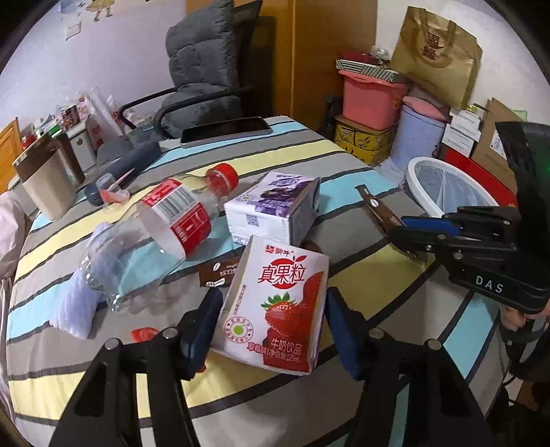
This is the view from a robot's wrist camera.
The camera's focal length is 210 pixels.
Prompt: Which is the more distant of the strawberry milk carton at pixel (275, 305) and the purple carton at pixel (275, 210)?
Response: the purple carton

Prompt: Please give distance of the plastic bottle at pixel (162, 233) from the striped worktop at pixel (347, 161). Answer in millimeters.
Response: ~250 mm

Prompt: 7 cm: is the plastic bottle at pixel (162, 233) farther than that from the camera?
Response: yes

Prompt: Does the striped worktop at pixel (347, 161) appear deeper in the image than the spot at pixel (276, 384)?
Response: yes

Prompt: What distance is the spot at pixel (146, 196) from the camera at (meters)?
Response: ~0.130 m

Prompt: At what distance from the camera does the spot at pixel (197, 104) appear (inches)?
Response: ~16.5 in

